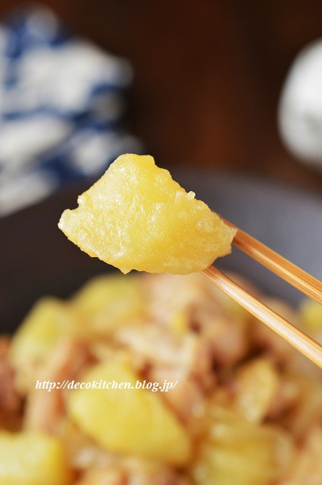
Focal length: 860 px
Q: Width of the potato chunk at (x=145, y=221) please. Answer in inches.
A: 1.0 inches
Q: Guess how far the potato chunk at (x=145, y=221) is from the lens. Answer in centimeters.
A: 18.8 centimeters
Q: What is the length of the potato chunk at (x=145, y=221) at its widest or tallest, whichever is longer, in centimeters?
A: 3.7 centimeters
